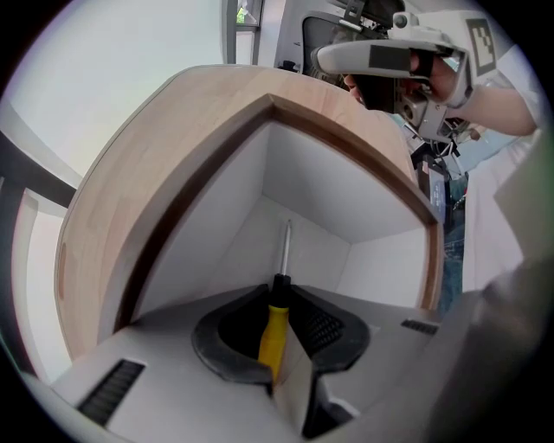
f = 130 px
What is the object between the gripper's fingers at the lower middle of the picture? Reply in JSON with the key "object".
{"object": "screwdriver"}

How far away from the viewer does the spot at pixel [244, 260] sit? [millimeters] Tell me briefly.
From the viewpoint of this photo, the spot at pixel [244, 260] is 111 millimeters away.

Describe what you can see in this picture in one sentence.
A gripper's black fingers are around a yellow-handled screwdriver in a white-lined box with a brown rim on a wooden table, while a person's hand holds a white device at the upper right.

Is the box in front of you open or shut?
Open at the top

